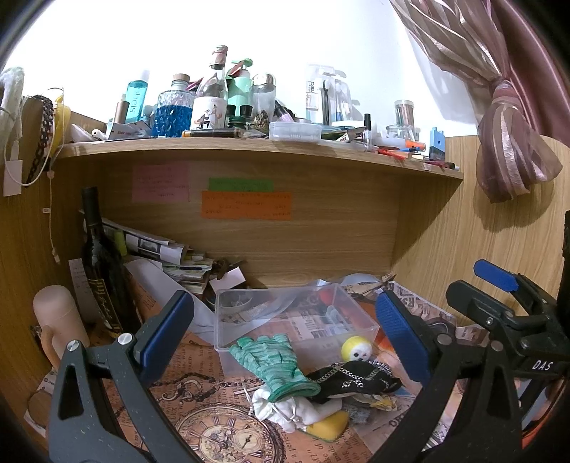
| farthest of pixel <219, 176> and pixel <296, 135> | pixel <219, 176> |
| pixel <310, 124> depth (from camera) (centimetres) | 24.1 |
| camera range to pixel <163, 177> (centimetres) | 42.5 |
